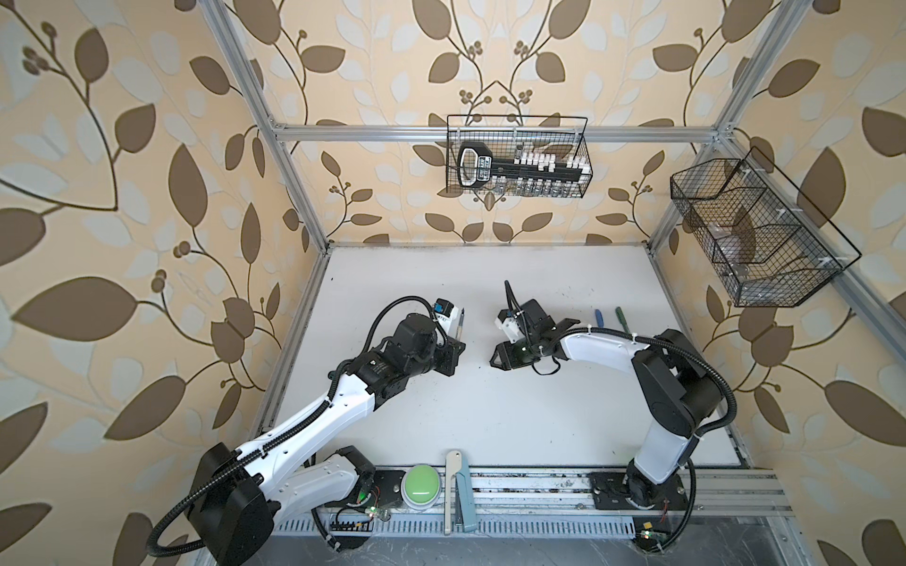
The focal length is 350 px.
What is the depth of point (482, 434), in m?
0.83
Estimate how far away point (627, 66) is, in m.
0.82
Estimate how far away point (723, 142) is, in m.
0.90
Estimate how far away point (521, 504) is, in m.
0.74
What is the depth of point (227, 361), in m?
0.79
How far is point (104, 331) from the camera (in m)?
0.54
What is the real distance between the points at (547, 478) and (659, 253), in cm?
87.9
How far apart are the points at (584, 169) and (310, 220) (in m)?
0.87
